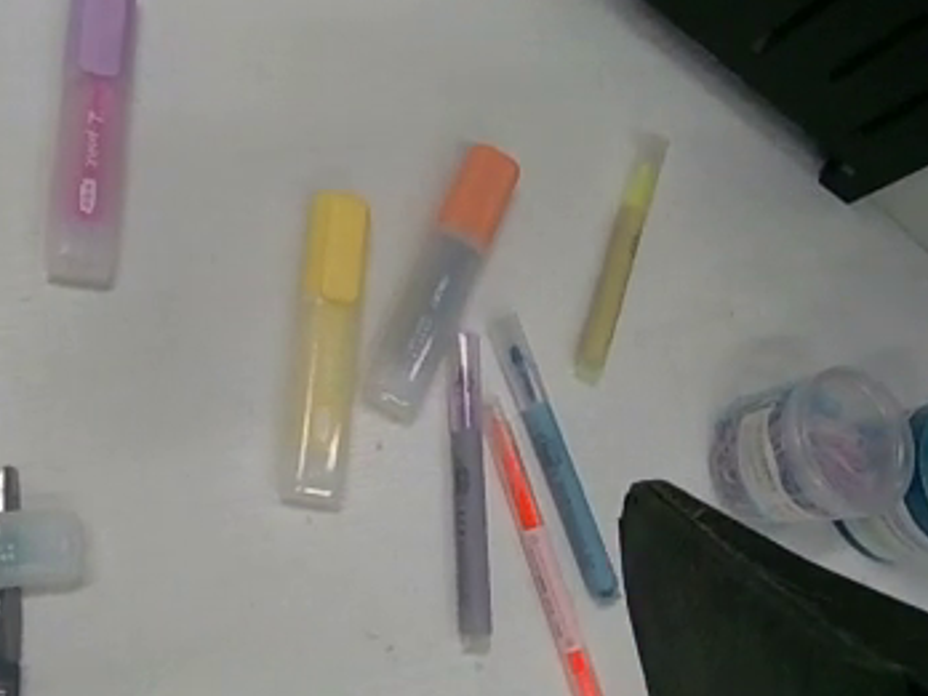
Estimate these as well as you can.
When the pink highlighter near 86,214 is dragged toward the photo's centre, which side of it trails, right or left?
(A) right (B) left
B
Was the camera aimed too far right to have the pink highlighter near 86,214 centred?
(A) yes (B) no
A
